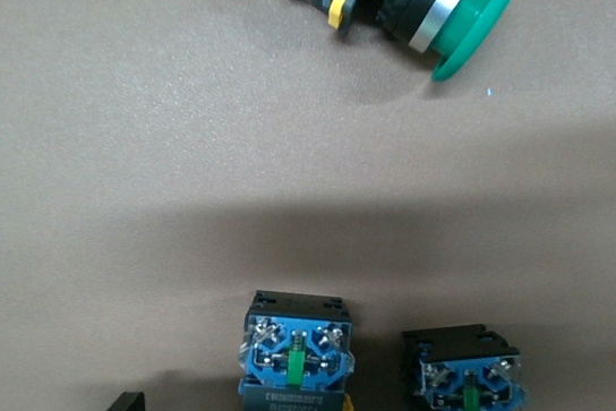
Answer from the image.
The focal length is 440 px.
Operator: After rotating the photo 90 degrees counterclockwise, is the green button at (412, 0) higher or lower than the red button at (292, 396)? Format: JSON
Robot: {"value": "higher"}
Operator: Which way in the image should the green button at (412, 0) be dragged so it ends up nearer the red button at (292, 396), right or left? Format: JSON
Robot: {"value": "left"}
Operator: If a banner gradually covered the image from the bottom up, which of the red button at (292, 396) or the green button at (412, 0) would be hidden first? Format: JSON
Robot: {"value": "the red button"}
